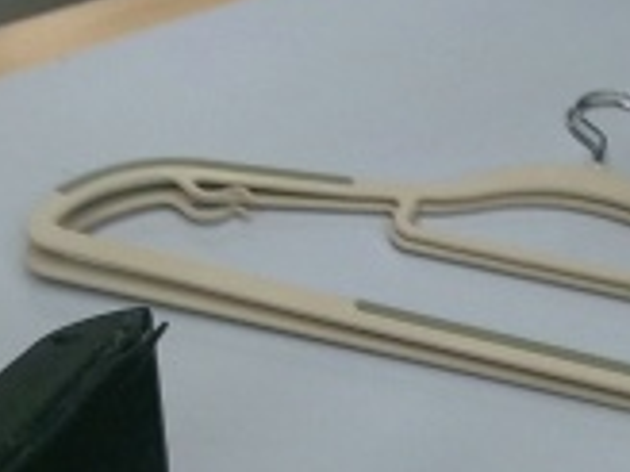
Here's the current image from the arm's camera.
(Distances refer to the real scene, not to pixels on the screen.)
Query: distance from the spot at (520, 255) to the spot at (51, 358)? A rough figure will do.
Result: Approximately 267 mm.
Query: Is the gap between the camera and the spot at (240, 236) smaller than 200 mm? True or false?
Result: False.
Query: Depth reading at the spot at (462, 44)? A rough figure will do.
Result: Approximately 479 mm.
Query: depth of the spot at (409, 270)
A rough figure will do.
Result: Approximately 332 mm.
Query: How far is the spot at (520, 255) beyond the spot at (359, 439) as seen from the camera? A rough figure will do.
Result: Approximately 63 mm.
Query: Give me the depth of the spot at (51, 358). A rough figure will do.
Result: Approximately 86 mm.
